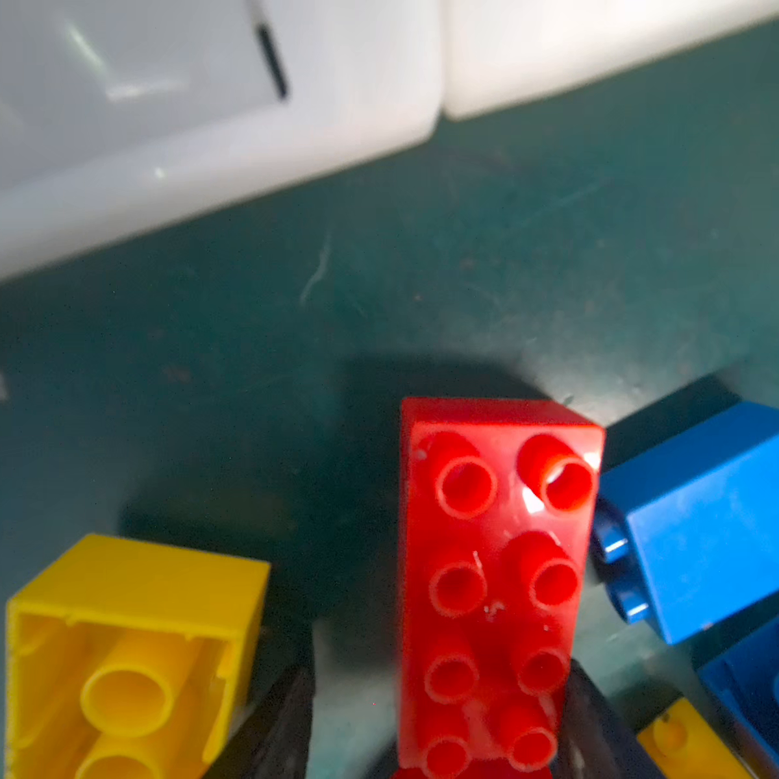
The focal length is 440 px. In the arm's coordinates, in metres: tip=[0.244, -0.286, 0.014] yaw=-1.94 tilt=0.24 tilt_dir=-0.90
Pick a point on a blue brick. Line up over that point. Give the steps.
Blue brick: at (719, 526)
Where the gripper would land: (428, 667)
Gap right in the image ≈ 0.056 m
Gap up in the image ≈ 0.031 m
Image right, in the arm's axes = (cos(yaw), sin(yaw)) = (cos(-1.94), sin(-1.94)) = (-0.361, -0.933)
Image up, in the arm's axes = (-sin(yaw), cos(yaw)) = (0.933, -0.361)
Move = gap right · image right + gap up · image up = 0.056 · (-0.361, -0.933) + 0.031 · (0.933, -0.361) = (0.009, -0.063) m
Target = tip + move = (0.244, -0.286) + (0.009, -0.063) = (0.253, -0.349) m
Distance to move = √(0.009² + (-0.063)²) = 0.064 m
Lined up to begin with (within 0.02 m)? 0.064 ≥ 0.02, so no
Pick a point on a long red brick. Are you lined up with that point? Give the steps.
Long red brick: at (495, 580)
Where the gripper would land: (428, 667)
Gap right in the image ≈ 0.009 m
Gap up in the image ≈ 0.029 m
Image right, in the arm's axes = (cos(yaw), sin(yaw)) = (cos(-1.94), sin(-1.94)) = (-0.361, -0.933)
Image up, in the arm's axes = (-sin(yaw), cos(yaw)) = (0.933, -0.361)
Move = gap right · image right + gap up · image up = 0.009 · (-0.361, -0.933) + 0.029 · (0.933, -0.361) = (0.024, -0.019) m
Target = tip + move = (0.244, -0.286) + (0.024, -0.019) = (0.268, -0.305) m
Distance to move = √(0.024² + (-0.019)²) = 0.031 m
Lined up (within 0.02 m)? 0.031 ≥ 0.02, so no
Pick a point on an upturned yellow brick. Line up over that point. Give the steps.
Upturned yellow brick: at (125, 661)
Where the gripper would land: (428, 667)
Gap right in the image ≈ -0.046 m
Gap up in the image ≈ 0.025 m
Image right, in the arm's axes = (cos(yaw), sin(yaw)) = (cos(-1.94), sin(-1.94)) = (-0.361, -0.933)
Image up, in the arm's axes = (-sin(yaw), cos(yaw)) = (0.933, -0.361)
Move = gap right · image right + gap up · image up = -0.046 · (-0.361, -0.933) + 0.025 · (0.933, -0.361) = (0.040, 0.034) m
Target = tip + move = (0.244, -0.286) + (0.040, 0.034) = (0.284, -0.252) m
Distance to move = √(0.040² + 0.034²) = 0.052 m
Lined up to begin with (within 0.02 m)? 0.052 ≥ 0.02, so no
